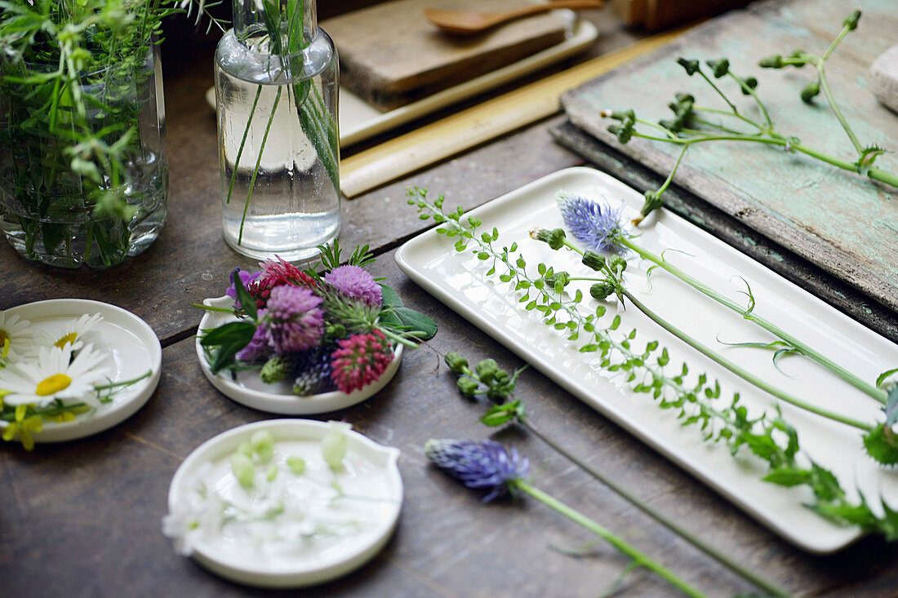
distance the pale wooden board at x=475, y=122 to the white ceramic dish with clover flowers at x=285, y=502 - 11.5 inches
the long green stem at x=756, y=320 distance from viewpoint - 21.1 inches
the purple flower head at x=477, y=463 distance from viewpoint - 18.8 inches
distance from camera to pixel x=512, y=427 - 20.0 inches
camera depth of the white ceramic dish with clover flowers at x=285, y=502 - 18.3 inches
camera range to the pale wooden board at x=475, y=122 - 27.2 inches
